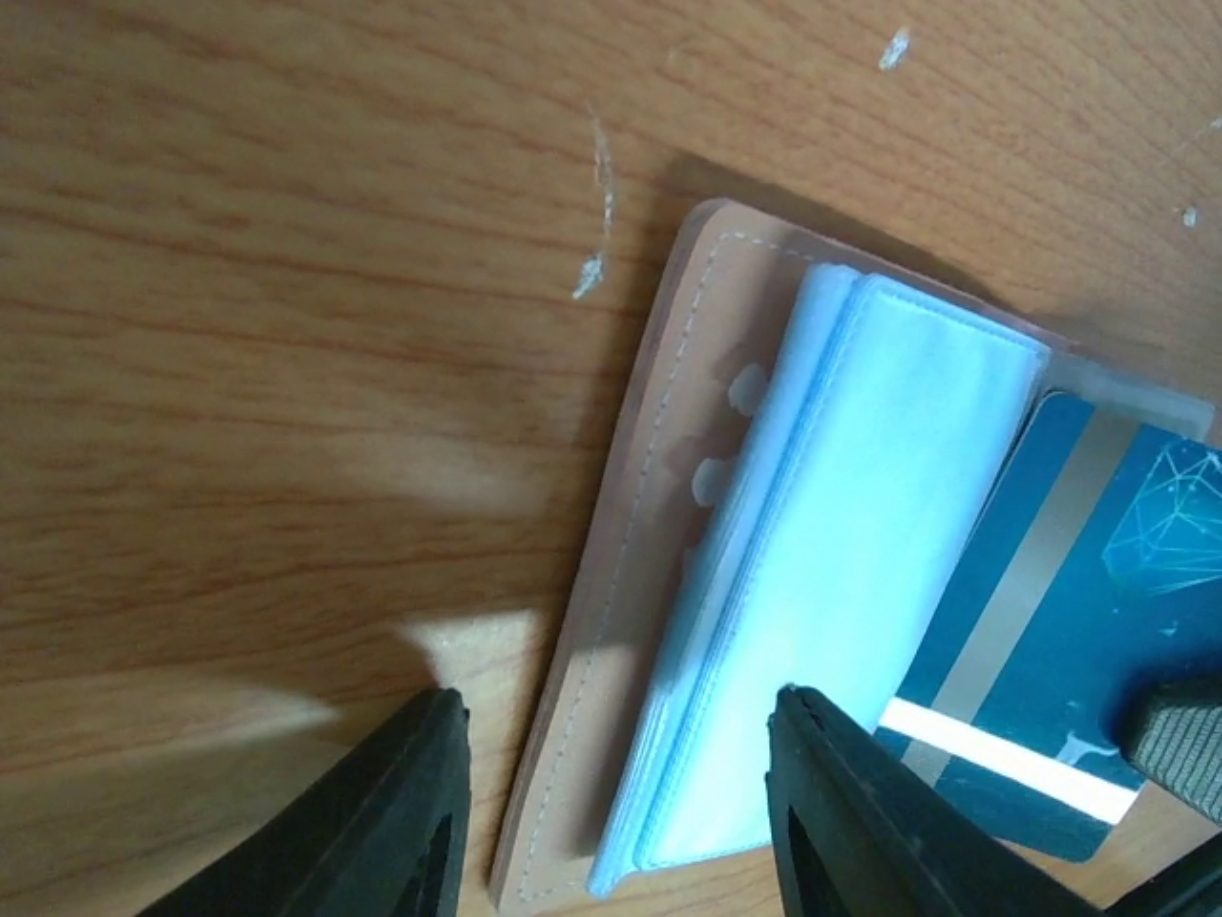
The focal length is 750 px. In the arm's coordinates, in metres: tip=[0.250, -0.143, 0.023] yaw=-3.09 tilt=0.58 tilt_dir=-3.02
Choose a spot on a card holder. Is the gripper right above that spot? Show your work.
Card holder: at (888, 419)
Going straight down, the gripper lands at: (576, 691)
Gap right in the image ≈ 0.050 m
Gap up in the image ≈ 0.032 m
Image right, in the arm's axes = (cos(yaw), sin(yaw)) = (cos(-3.09), sin(-3.09)) = (-0.999, -0.052)
Image up, in the arm's axes = (-sin(yaw), cos(yaw)) = (0.052, -0.999)
Move = gap right × image right + gap up × image up = 0.050 × (-0.999, -0.052) + 0.032 × (0.052, -0.999) = (-0.048, -0.035) m
Target = tip + move = (0.250, -0.143) + (-0.048, -0.035) = (0.202, -0.178) m
Distance to move = √((-0.048)² + (-0.035)²) = 0.059 m
Lined up (within 0.02 m)? 0.059 ≥ 0.02, so no
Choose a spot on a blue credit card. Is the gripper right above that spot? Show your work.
Blue credit card: at (1083, 591)
Going straight down, the gripper lands at: (576, 691)
Gap right in the image ≈ 0.092 m
Gap up in the image ≈ -0.005 m, after correcting for the viewing angle (in raw pixels, the point is above the landing spot)
Image right, in the arm's axes = (cos(yaw), sin(yaw)) = (cos(-3.09), sin(-3.09)) = (-0.999, -0.052)
Image up, in the arm's axes = (-sin(yaw), cos(yaw)) = (0.052, -0.999)
Move = gap right × image right + gap up × image up = 0.092 × (-0.999, -0.052) + (-0.005) × (0.052, -0.999) = (-0.092, 0.000) m
Target = tip + move = (0.250, -0.143) + (-0.092, 0.000) = (0.158, -0.143) m
Distance to move = √((-0.092)² + 0.000²) = 0.092 m
Lined up (within 0.02 m)? 0.092 ≥ 0.02, so no
